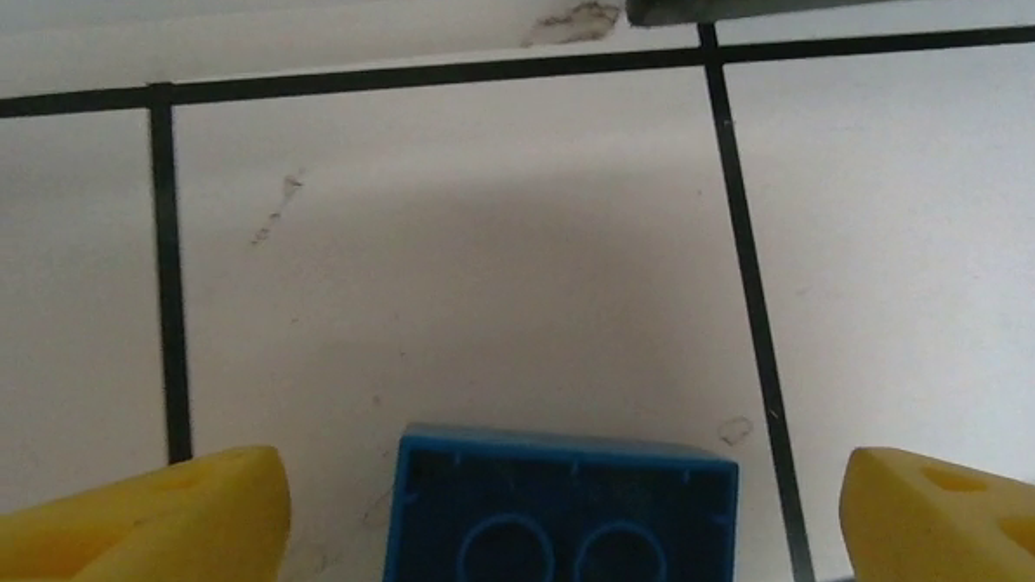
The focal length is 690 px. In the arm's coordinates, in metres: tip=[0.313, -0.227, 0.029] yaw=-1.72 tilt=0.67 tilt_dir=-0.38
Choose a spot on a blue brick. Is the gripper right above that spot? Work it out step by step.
Blue brick: pixel (530, 539)
Where the gripper would land: (559, 479)
Error right in the image ≈ -0.005 m
Error up in the image ≈ -0.008 m
Image right, in the arm's axes = (cos(yaw), sin(yaw)) = (cos(-1.72), sin(-1.72)) = (-0.149, -0.989)
Image up, in the arm's axes = (-sin(yaw), cos(yaw)) = (0.989, -0.149)
Move = error right · image right + error up · image up = -0.005 · (-0.149, -0.989) + (-0.008) · (0.989, -0.149) = (-0.007, 0.006) m
Goal = tip + move = (0.313, -0.227) + (-0.007, 0.006) = (0.306, -0.221) m
Length of the move = √((-0.007)² + 0.006²) = 0.009 m
Lined up (within 0.02 m)? 0.009 < 0.02, so yes
